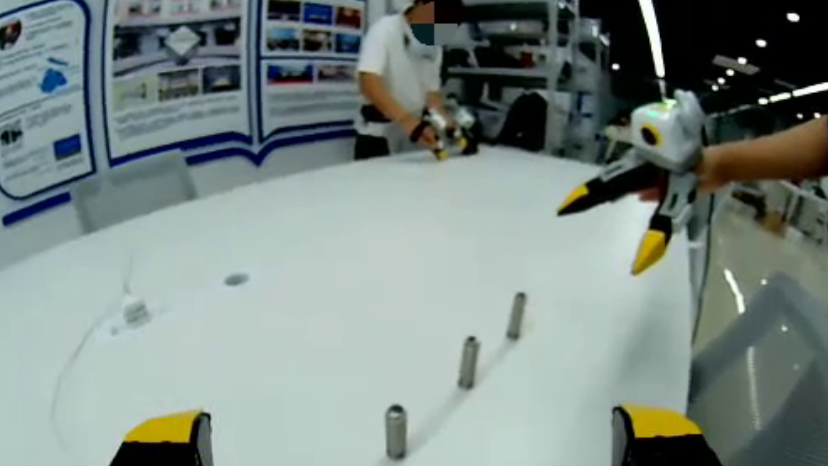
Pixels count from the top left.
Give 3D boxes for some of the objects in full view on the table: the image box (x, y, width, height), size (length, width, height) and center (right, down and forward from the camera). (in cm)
metal cylinder: [385, 405, 22, 54]; [1.3, 0.9, 5.5]; [-1.2, 15.1, 23.6] cm
metal cylinder: [458, 336, 22, 54]; [1.6, 0.6, 5.3]; [5.1, 12.4, 30.9] cm

